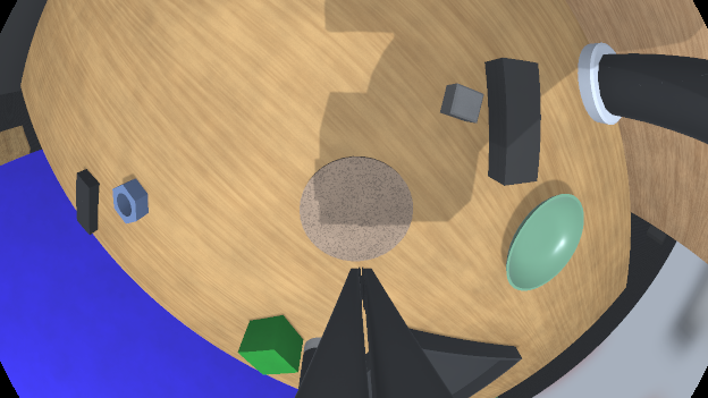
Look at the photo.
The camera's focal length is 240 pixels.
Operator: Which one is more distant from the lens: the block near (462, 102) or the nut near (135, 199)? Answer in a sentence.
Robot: Of the block near (462, 102) and the nut near (135, 199), the one with the larger depth is the nut.
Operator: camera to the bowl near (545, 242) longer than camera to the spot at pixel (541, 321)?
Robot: Nope
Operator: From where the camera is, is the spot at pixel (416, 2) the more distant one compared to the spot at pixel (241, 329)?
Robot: Nope
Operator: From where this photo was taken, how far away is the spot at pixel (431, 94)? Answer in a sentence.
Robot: Looking through the camera, the spot at pixel (431, 94) is about 6.3 inches away.
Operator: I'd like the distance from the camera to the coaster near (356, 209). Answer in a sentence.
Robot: From the look of it, the coaster near (356, 209) is 7.4 inches from the camera.
